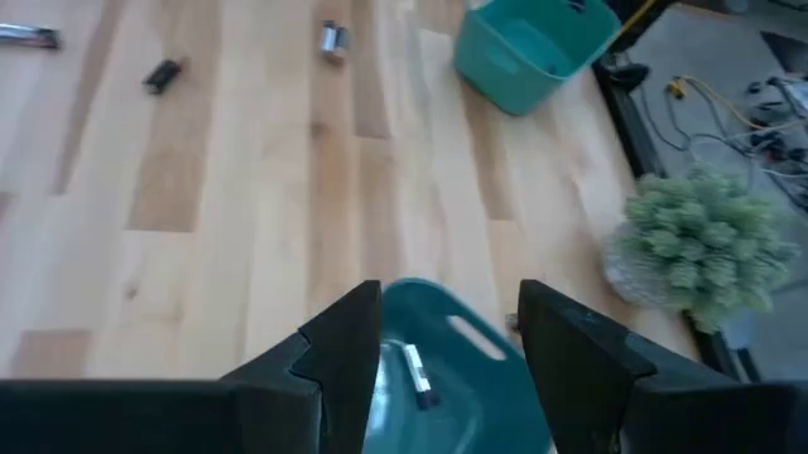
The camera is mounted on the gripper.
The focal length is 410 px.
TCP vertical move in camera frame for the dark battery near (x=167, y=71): up
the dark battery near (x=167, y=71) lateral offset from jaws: left 23.0 cm
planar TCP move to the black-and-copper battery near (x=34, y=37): left 32.6 cm and up 8.6 cm
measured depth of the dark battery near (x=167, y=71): 36.6 cm
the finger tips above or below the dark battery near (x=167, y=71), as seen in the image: below
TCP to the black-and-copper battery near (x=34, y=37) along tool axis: 27.9 cm
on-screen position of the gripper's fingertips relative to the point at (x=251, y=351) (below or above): above
